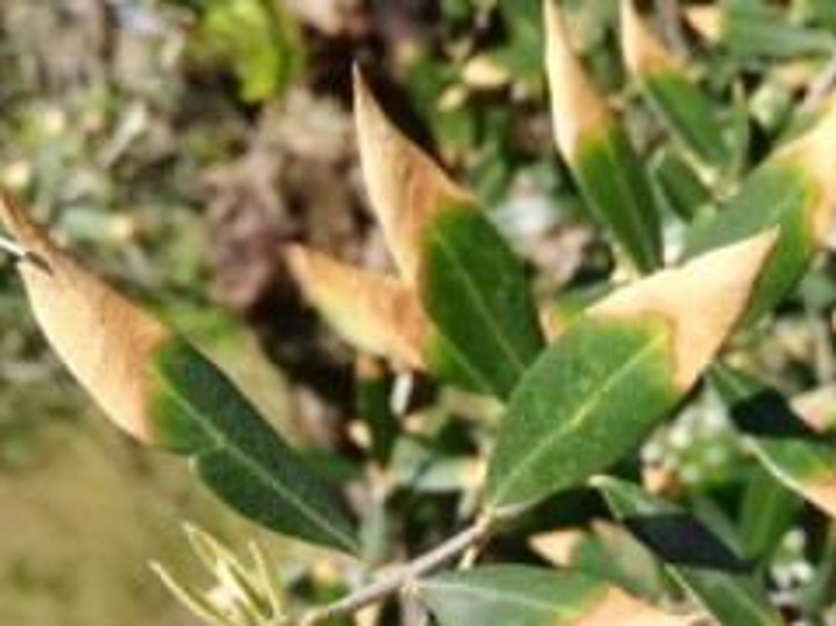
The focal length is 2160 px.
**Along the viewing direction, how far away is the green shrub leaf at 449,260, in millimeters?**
305 millimeters.

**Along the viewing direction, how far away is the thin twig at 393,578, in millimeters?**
281 millimeters.

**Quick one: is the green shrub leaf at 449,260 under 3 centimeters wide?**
Yes.

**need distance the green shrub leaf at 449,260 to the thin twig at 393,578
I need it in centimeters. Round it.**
5 centimeters.

